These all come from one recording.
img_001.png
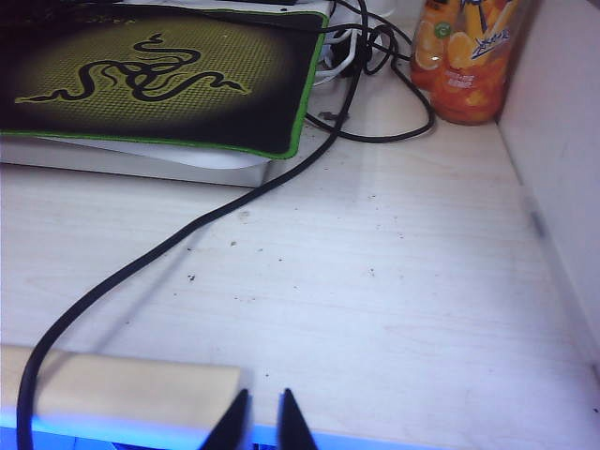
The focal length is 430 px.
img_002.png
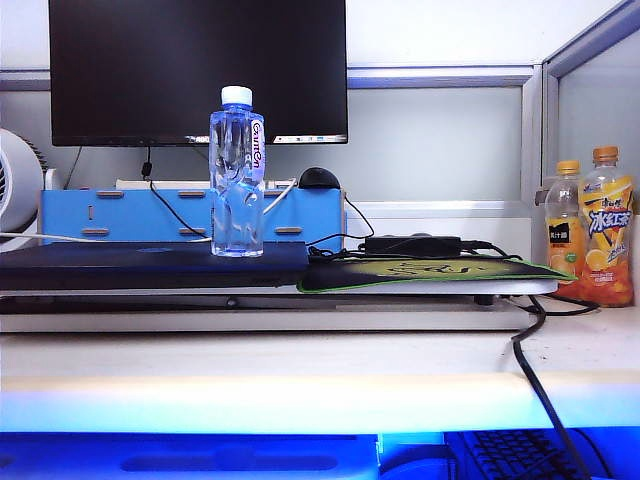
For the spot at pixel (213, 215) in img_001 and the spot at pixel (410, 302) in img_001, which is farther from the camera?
spot at pixel (213, 215) in img_001
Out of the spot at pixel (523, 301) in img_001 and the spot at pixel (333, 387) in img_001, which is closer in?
spot at pixel (333, 387) in img_001
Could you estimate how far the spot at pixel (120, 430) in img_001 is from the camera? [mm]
195
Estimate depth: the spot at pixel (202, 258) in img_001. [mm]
284
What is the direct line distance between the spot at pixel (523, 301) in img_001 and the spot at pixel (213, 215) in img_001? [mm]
214
